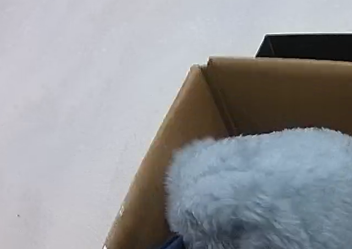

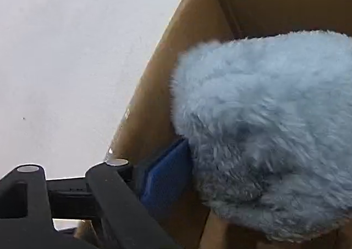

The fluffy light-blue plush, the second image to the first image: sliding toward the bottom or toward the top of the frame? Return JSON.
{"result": "toward the bottom"}
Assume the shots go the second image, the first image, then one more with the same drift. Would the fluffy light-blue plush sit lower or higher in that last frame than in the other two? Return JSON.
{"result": "lower"}
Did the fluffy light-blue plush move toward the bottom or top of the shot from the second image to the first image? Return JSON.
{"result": "bottom"}
